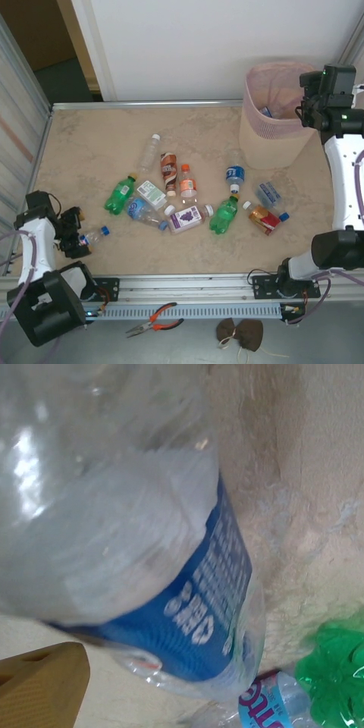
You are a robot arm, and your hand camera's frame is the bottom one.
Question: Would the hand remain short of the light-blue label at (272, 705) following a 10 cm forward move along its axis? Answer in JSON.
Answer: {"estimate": false}

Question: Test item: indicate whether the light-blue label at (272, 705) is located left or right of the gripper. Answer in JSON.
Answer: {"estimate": "right"}

